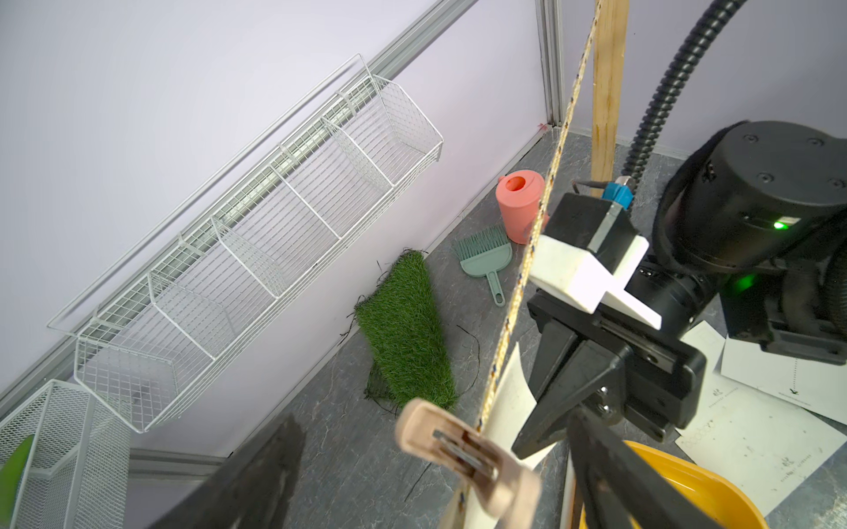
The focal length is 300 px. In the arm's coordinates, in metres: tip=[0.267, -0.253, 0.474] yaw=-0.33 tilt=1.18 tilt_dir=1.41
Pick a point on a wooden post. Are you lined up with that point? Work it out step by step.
Wooden post: pixel (610, 42)
Going straight down, the gripper lands at: (549, 496)
Error right in the image ~ 0.168 m
Error up in the image ~ 0.321 m
Image right, in the arm's axes = (cos(yaw), sin(yaw)) = (cos(-0.33), sin(-0.33)) = (0.946, -0.324)
Image up, in the arm's axes = (-sin(yaw), cos(yaw)) = (0.324, 0.946)
Move = error right * image right + error up * image up = 0.168 * (0.946, -0.324) + 0.321 * (0.324, 0.946) = (0.263, 0.249) m
Target = tip + move = (0.267, -0.253) + (0.263, 0.249) = (0.530, -0.004) m
Distance to move = sqrt(0.263**2 + 0.249**2) = 0.362 m
Lined up (within 0.02 m)? 0.362 >= 0.02, so no
